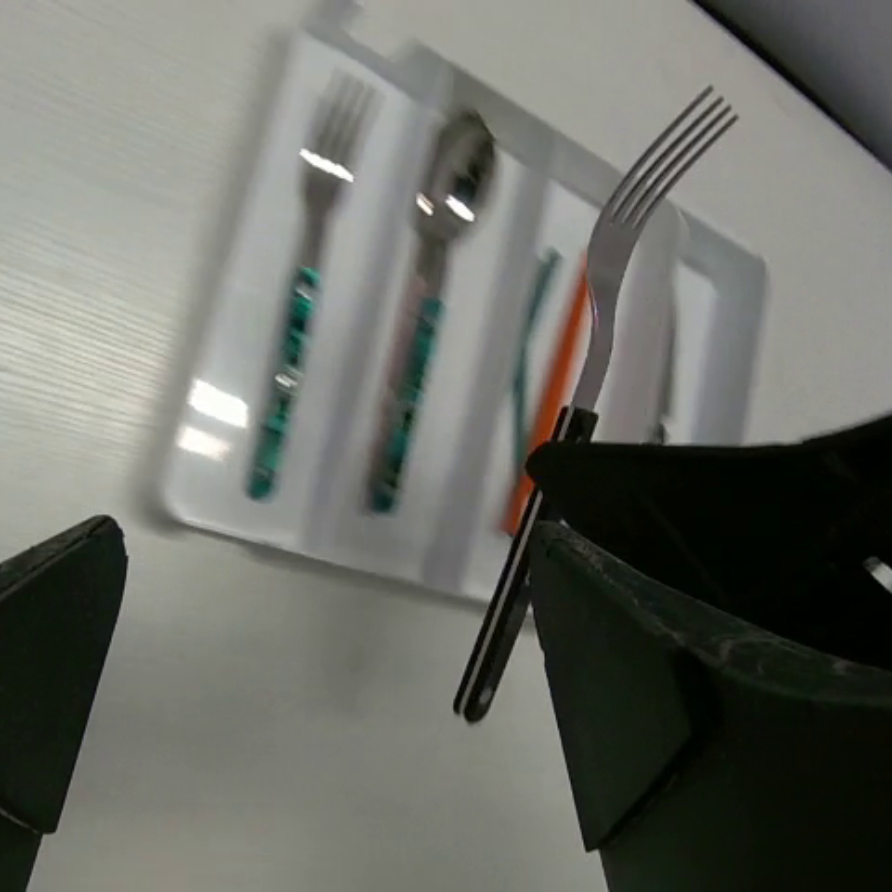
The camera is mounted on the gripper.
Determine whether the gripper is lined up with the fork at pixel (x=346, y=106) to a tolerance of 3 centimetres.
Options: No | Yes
No
